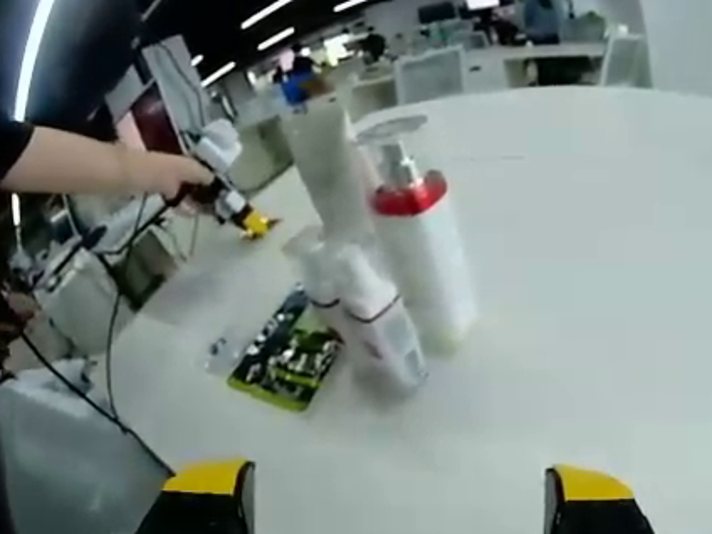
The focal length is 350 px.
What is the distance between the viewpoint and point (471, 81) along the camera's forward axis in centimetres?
197.7

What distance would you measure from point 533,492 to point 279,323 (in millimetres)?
280

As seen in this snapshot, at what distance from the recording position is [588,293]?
24.2 centimetres

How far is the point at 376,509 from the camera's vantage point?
17.4 centimetres

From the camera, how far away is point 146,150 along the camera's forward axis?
0.738 m

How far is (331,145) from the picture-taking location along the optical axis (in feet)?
0.649

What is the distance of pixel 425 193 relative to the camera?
192 millimetres

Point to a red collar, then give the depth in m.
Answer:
[410,197], 0.193 m

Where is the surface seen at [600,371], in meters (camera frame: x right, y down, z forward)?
(0.162, 0.067, 0.186)

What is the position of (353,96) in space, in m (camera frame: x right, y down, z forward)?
(-0.041, -1.318, 2.498)

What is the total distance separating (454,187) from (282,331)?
0.993 ft

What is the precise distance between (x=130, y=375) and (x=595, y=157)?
0.745 m

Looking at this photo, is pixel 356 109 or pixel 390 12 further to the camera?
pixel 390 12

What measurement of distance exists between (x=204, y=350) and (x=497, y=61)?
237.2cm

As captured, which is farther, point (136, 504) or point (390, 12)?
point (390, 12)

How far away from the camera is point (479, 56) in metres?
2.214

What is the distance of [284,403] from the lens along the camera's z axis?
268 mm

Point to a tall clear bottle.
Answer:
[329,163]

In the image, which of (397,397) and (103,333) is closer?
(397,397)
